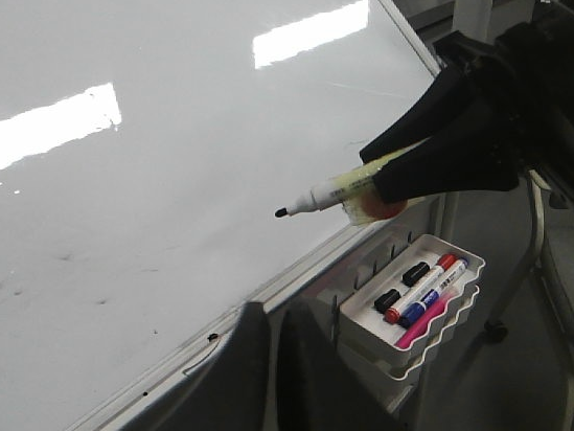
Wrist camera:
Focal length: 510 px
lateral correction for the marker tray @ (373, 338):
right
remaining TCP advance to the marker tray @ (373, 338):
35.0 centimeters
